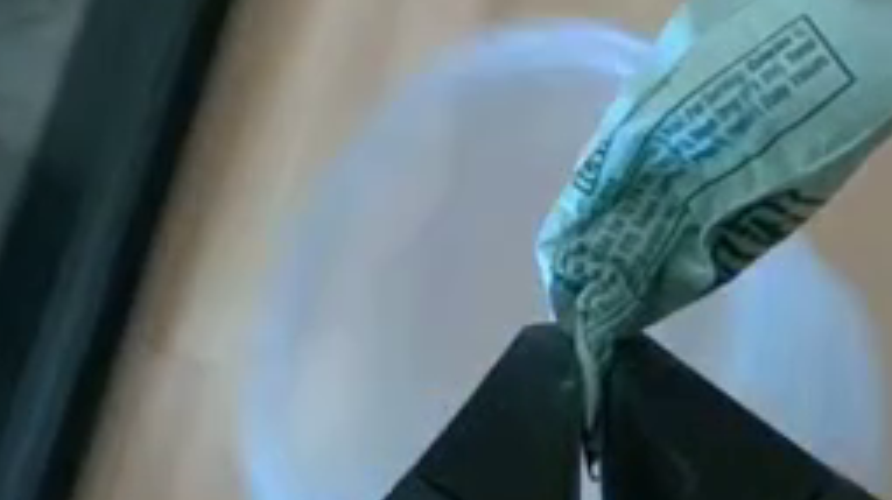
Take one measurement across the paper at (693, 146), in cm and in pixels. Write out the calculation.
Physical size: about 1.9 cm
Endpoints: (629, 80), (782, 238)
Size in the image = sqrt((782 - 629)^2 + (238 - 80)^2) = 220 px
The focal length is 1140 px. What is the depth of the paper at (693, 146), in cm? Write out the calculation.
Distance from the camera = focal length * physical size / size in the image = 1140 * 1.9 / 220 = 9.8 cm
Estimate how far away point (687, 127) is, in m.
0.096
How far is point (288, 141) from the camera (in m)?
0.381
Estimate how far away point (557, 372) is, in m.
0.095
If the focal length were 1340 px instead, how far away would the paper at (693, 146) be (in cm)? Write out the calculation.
Distance from the camera = focal length * physical size / size in the image = 1340 * 1.9 / 220 = 11.6 cm
